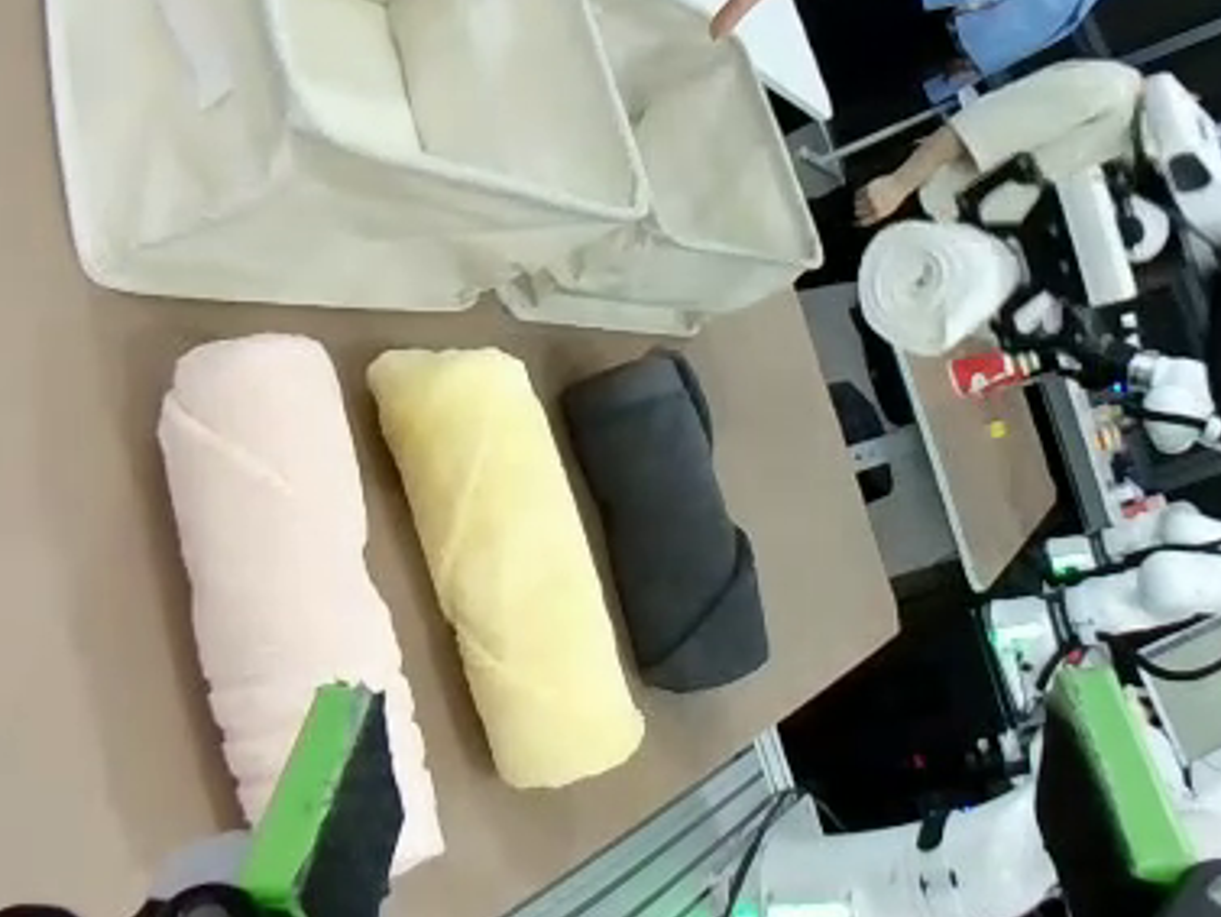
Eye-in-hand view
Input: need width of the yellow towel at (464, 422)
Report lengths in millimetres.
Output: About 76 mm
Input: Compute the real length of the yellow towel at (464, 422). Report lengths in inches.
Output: About 8.3 in
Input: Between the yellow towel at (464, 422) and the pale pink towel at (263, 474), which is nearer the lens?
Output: The pale pink towel
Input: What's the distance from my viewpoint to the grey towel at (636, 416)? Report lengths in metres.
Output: About 0.708 m
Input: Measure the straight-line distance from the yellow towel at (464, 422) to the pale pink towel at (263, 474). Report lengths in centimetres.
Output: About 14.3 cm
